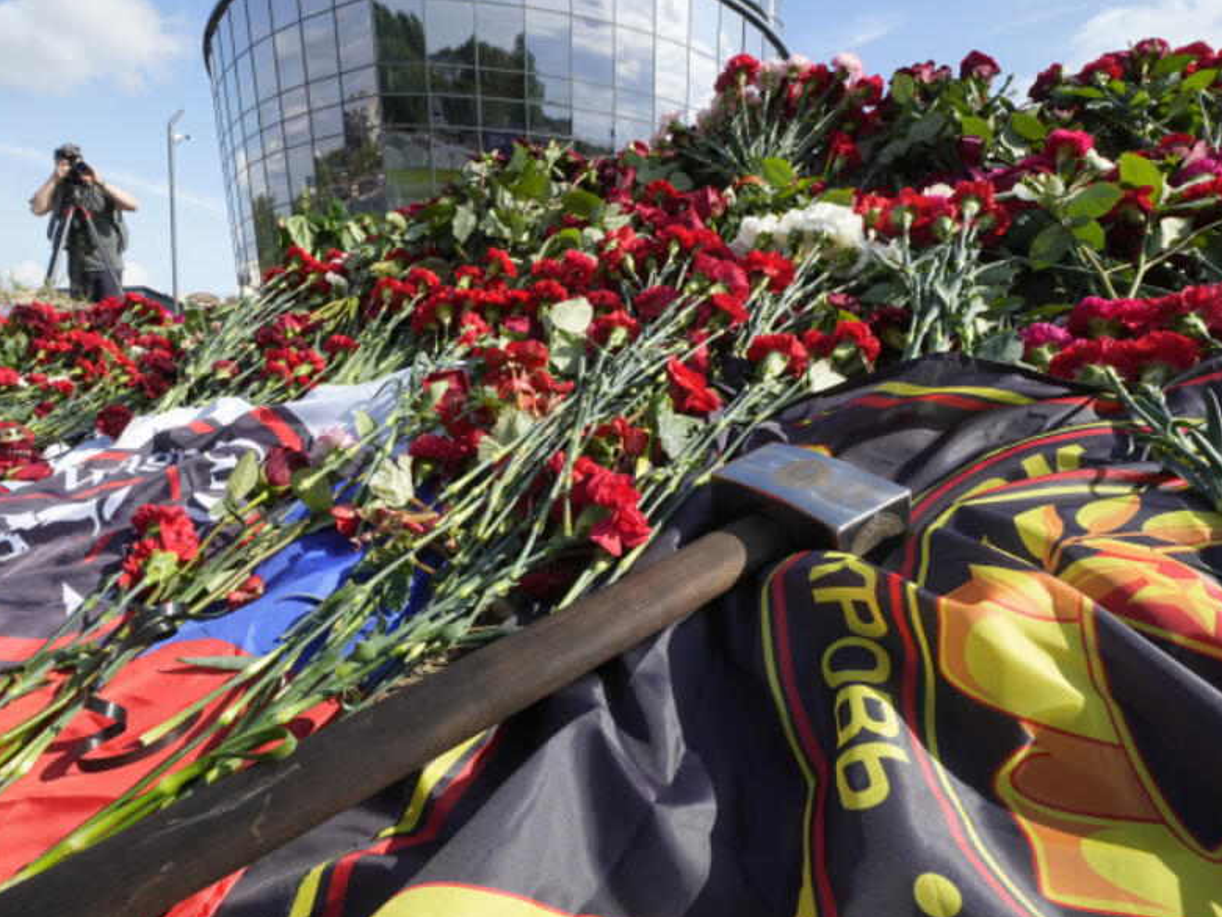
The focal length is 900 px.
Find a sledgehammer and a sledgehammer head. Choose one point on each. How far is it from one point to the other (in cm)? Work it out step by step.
Sledgehammer: at (428, 714), depth ≈ 56.5 cm
Sledgehammer head: at (813, 497), depth ≈ 63.5 cm
Offset across the image ≈ 29.6 cm
Depth offset = 63.5 − 56.5 = 7.0 cm
Total distance = √(offset across the image² + depth offset²) = √(29.6² + 7.0²) = 30.4 cm
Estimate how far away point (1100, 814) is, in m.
0.518
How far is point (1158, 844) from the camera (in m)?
0.509
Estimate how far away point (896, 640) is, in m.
0.563
